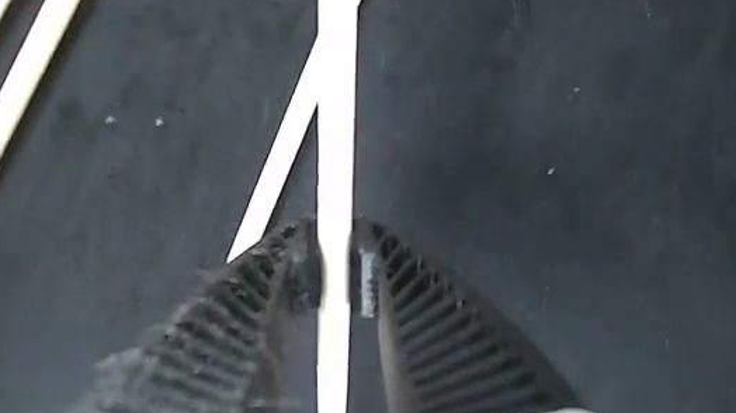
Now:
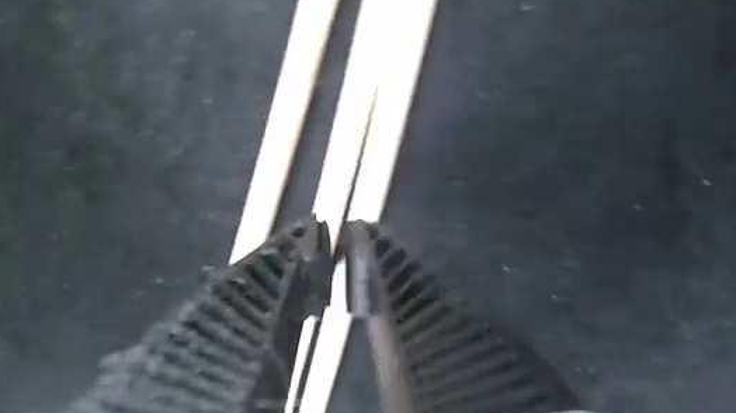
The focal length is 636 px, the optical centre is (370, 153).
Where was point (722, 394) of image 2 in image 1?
[444, 123]
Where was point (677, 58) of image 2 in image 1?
out of view
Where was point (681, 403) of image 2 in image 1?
[406, 134]
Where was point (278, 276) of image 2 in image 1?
on the gripper
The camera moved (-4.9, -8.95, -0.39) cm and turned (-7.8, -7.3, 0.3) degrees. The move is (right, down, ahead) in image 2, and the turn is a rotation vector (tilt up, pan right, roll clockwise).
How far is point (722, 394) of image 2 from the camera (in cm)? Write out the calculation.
Same point in image 1: (444, 123)
Lens distortion: small
Without the rotation = (444, 123) rotated by (7.8, 7.3, -0.3) degrees = (529, 33)
Disparity in y = 33 - 394 = -361 px
Pixels from centre = 33 - 153 = -120 px
Depth = (focal length × move down - pixels from centre × move ahead) / disparity = (636 × (-8.95) - (-120) × (-0.39)) / (-361) = (-5692.2 - 46.8) / (-361) = -5739 / (-361) = 15.9 cm
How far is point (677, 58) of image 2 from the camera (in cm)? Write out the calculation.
Same point in image 1: out of view, so can't triangulate
Estimated depth ≈ 13.3 cm
